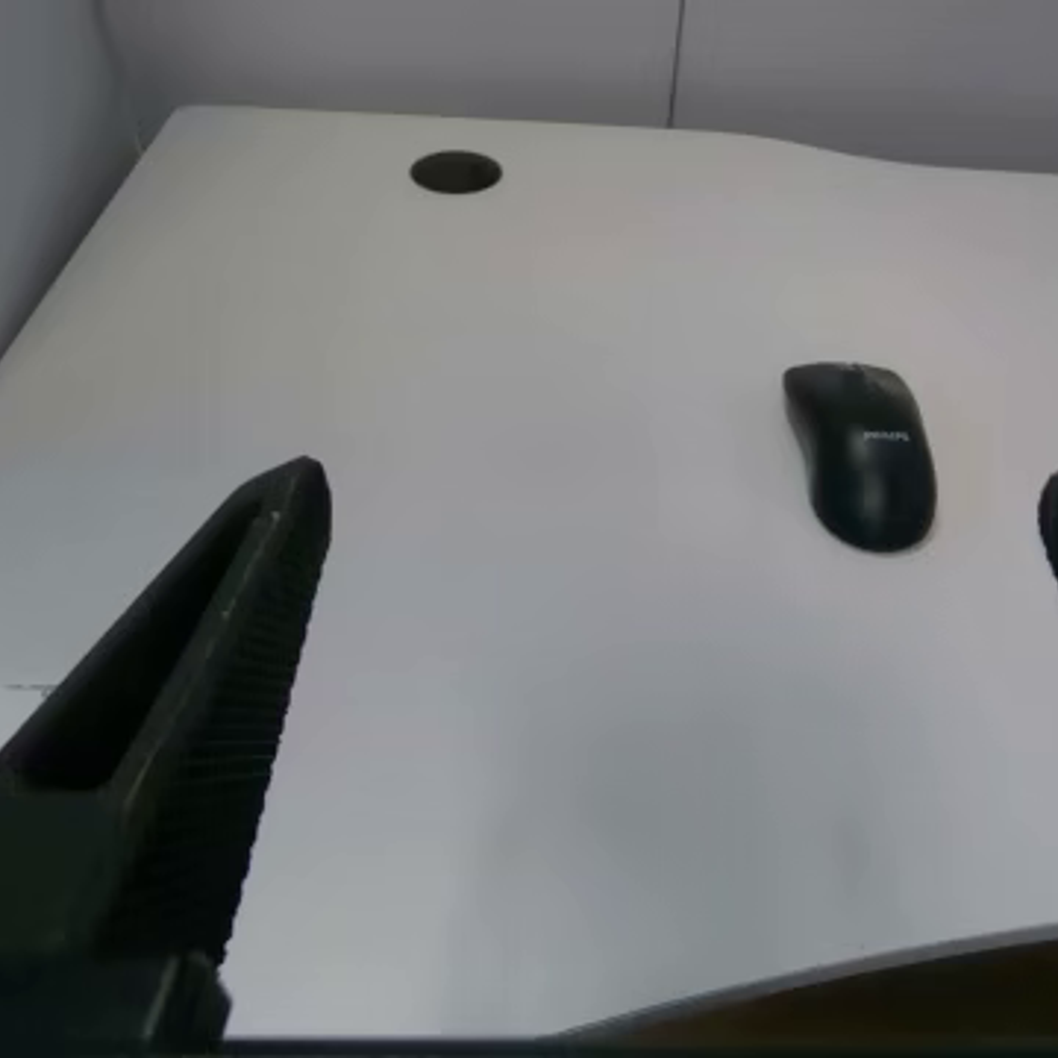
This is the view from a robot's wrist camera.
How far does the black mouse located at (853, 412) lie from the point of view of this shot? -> Its depth is about 0.424 m.
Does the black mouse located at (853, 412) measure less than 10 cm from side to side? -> Yes.
